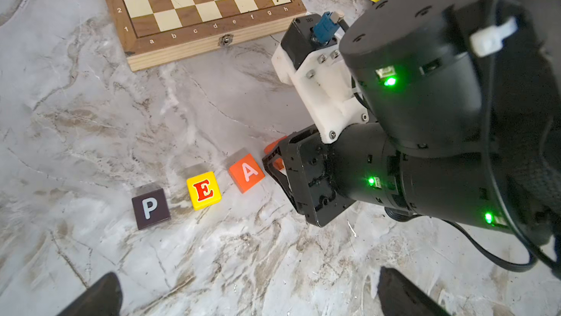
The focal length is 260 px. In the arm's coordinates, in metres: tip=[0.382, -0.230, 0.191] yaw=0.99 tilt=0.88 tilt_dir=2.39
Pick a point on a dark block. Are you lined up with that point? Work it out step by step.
Dark block: at (151, 204)
Going straight down, the gripper lands at: (215, 264)
Error right in the image ≈ -0.065 m
Error up in the image ≈ 0.050 m
Image right, in the arm's axes = (cos(yaw), sin(yaw)) = (cos(0.99), sin(0.99)) = (0.549, 0.836)
Image up, in the arm's axes = (-sin(yaw), cos(yaw)) = (-0.836, 0.549)
Move = error right × image right + error up × image up = -0.065 × (0.549, 0.836) + 0.050 × (-0.836, 0.549) = (-0.077, -0.027) m
Target = tip + move = (0.382, -0.230) + (-0.077, -0.027) = (0.305, -0.257) m
Distance to move = √((-0.077)² + (-0.027)²) = 0.082 m
Lined up (within 0.02 m)? 0.082 ≥ 0.02, so no
